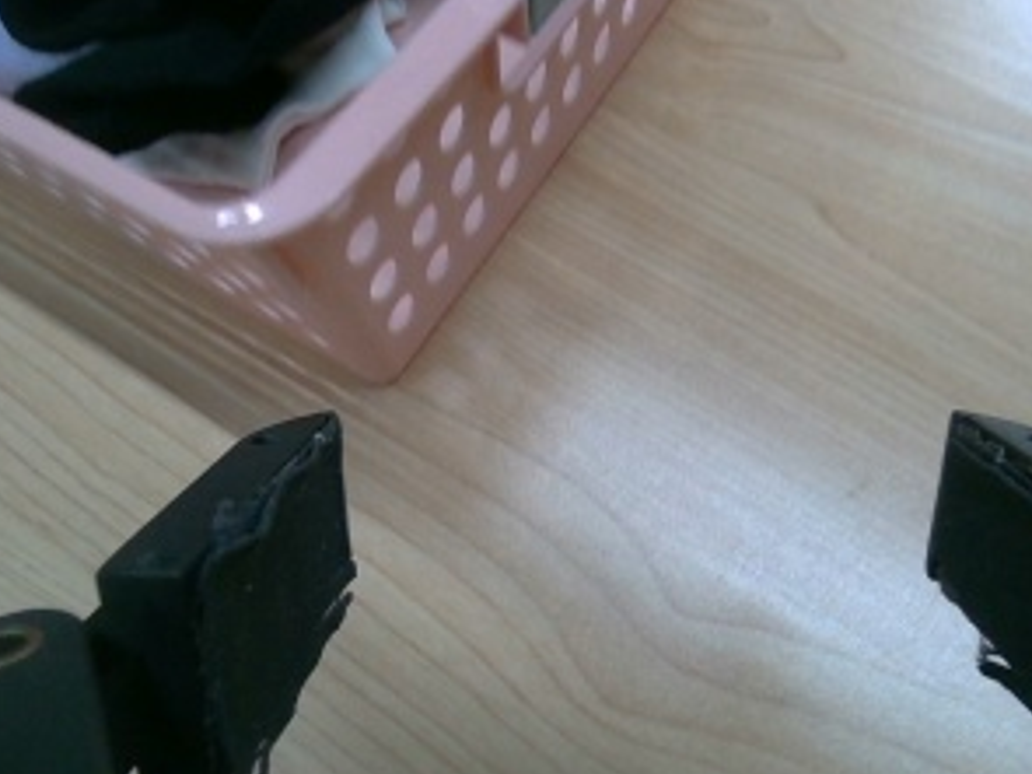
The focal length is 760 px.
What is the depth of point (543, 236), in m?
0.21
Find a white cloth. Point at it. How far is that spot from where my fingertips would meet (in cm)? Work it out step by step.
Where the fingertips would meet: at (632, 453), depth ≈ 11.2 cm
White cloth: at (204, 159), depth ≈ 21.0 cm
Forward = object depth - fingertip depth = 21.0 - 11.2 = 9.8 cm
Right of the fingertips ≈ -11.1 cm
Down from the fingertips ≈ -7.6 cm
Distance = √(forward² + right² + down²) = √(9.8² + (-11.1)² + (-7.6)²) = 16.6 cm
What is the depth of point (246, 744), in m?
0.07
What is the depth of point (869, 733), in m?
0.16
